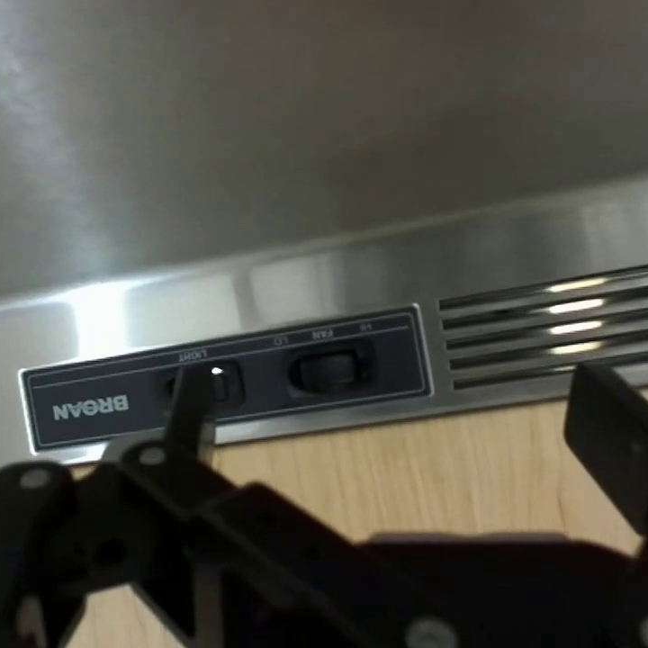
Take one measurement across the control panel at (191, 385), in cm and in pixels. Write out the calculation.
Actual span: about 14.5 cm
Edge pixels: (26, 410), (424, 350)
Span in pixels = sqrt((424 - 26)^2 + (410 - 350)^2) = 402 px
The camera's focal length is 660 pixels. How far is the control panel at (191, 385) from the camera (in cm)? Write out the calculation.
Distance from the camera = focal length * actual span / span in pixels = 660 * 14.5 / 402 = 23.8 cm
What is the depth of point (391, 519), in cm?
22.3
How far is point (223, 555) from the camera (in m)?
0.09
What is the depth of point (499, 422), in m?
0.21
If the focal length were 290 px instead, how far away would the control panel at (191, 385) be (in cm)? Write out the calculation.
Distance from the camera = focal length * actual span / span in pixels = 290 * 14.5 / 402 = 10.5 cm
